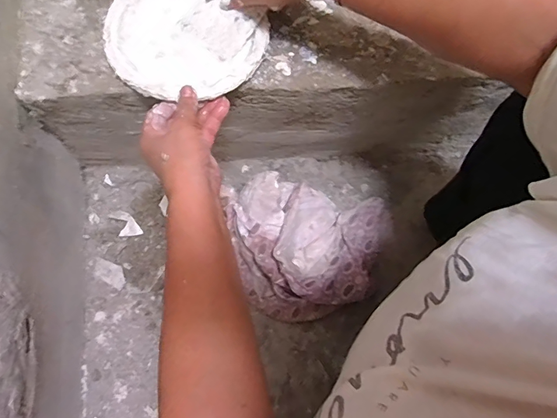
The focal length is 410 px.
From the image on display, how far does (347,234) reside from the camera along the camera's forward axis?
2.058ft

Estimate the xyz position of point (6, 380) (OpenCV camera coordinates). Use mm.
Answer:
(-244, 153, 347)

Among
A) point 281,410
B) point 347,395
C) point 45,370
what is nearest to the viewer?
point 347,395

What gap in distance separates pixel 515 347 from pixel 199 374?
196 millimetres

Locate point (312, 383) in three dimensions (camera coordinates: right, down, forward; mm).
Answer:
(44, 243, 585)

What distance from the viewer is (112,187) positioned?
0.613 meters

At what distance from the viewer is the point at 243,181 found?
2.115 feet

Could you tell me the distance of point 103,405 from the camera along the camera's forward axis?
0.544m

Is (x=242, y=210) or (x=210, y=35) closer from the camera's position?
(x=210, y=35)

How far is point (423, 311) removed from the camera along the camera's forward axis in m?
0.283

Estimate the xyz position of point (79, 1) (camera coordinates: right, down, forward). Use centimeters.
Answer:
(-23.2, -24.0, 44.1)

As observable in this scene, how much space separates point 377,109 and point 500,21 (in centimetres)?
20.3

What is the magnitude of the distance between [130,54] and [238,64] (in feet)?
0.387

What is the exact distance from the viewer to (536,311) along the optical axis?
23.2 centimetres

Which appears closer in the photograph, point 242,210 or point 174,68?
point 174,68

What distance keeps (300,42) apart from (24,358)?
0.435m

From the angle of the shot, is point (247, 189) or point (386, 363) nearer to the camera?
point (386, 363)

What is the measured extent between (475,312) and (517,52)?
19.9cm

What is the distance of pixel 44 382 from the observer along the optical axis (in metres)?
0.423

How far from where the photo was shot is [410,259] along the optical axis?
0.667 meters

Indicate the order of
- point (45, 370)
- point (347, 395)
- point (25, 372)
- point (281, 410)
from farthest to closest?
point (281, 410) → point (45, 370) → point (25, 372) → point (347, 395)

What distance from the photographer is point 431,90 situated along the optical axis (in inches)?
18.53

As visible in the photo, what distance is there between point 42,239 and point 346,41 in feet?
1.340
